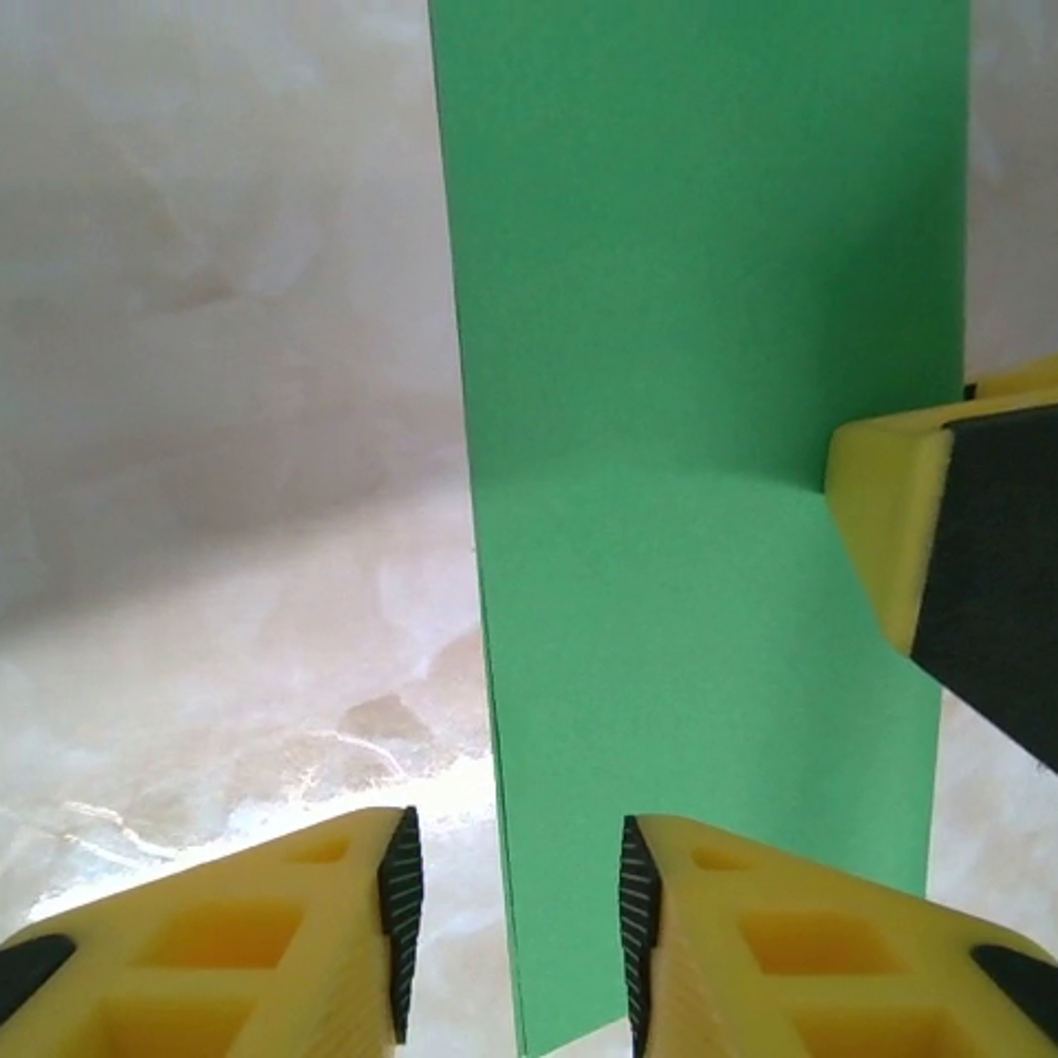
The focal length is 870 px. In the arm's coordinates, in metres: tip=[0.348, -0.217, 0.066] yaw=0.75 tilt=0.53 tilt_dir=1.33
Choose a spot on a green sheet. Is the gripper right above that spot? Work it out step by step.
Green sheet: pixel (704, 192)
Going straight down, the gripper lands at: (381, 698)
Gap right in the image ≈ 0.056 m
Gap up in the image ≈ 0.082 m
Image right, in the arm's axes = (cos(yaw), sin(yaw)) = (cos(0.75), sin(0.75)) = (0.732, 0.682)
Image up, in the arm's axes = (-sin(yaw), cos(yaw)) = (-0.682, 0.732)
Move = gap right × image right + gap up × image up = 0.056 × (0.732, 0.682) + 0.082 × (-0.682, 0.732) = (-0.015, 0.098) m
New position = tip + move = (0.348, -0.217) + (-0.015, 0.098) = (0.333, -0.119) m
Distance to move = √((-0.015)² + 0.098²) = 0.099 m
Lined up (within 0.02 m)? 0.099 ≥ 0.02, so no
